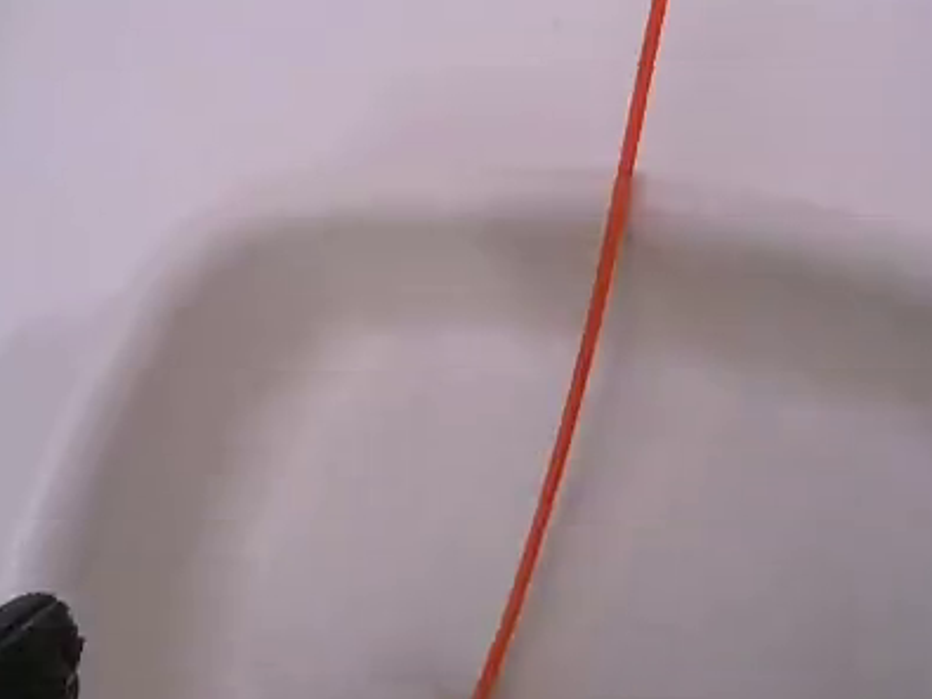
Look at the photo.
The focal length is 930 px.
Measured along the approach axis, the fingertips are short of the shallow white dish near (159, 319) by 3.5 in.
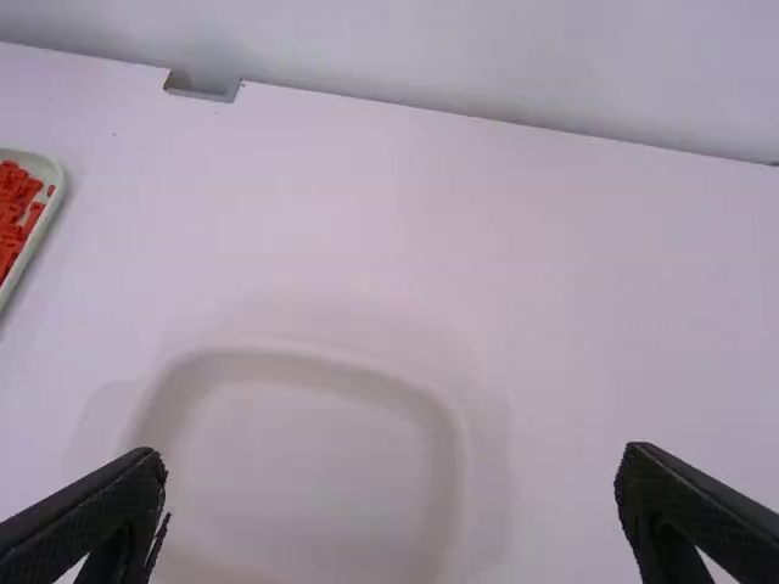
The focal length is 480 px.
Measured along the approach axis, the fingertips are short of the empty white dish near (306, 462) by 5.8 in.
